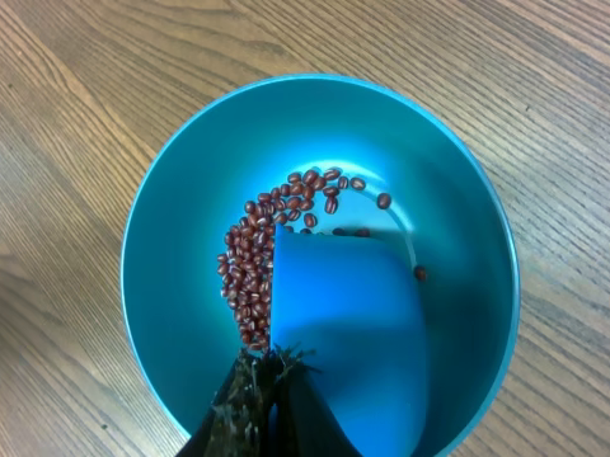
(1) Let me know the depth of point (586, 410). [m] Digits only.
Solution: 0.22
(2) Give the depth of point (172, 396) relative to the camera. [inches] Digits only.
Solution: 7
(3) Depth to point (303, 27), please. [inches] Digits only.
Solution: 11
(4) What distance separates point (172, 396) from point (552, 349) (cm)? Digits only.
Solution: 20
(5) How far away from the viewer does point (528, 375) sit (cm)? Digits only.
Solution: 23
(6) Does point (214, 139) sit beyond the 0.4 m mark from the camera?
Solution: No.
